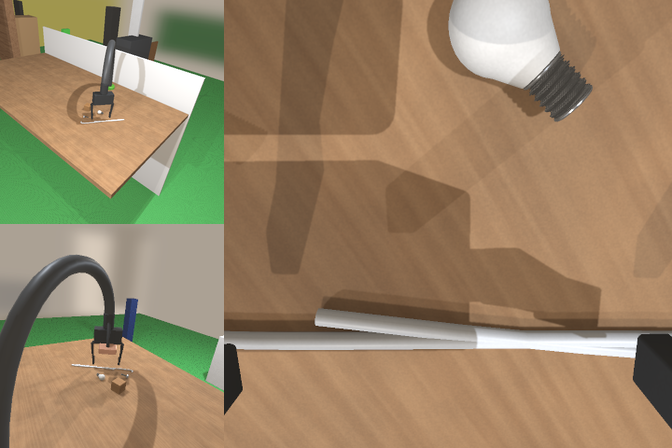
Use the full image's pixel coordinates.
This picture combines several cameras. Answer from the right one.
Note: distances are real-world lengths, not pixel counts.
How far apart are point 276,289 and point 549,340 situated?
87 millimetres

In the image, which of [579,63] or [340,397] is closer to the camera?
[579,63]

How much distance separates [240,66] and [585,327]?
0.128m

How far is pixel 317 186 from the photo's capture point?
4.35 inches

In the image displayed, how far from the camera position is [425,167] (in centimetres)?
10.9

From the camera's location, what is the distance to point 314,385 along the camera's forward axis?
12.7 cm

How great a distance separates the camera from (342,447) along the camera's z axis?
0.134m

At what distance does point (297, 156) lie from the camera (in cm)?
10.8

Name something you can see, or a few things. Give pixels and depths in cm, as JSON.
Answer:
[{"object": "bulb", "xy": [517, 50], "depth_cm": 8.3}]

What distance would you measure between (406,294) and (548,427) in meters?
0.069

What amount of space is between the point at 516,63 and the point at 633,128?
44 mm

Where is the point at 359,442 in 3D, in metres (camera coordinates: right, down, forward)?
(-0.031, 0.077, 0.133)

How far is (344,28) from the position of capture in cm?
10.0

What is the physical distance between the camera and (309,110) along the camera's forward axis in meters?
0.105

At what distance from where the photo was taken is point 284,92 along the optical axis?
0.341ft

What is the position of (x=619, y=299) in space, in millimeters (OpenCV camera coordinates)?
(54, 24, 120)
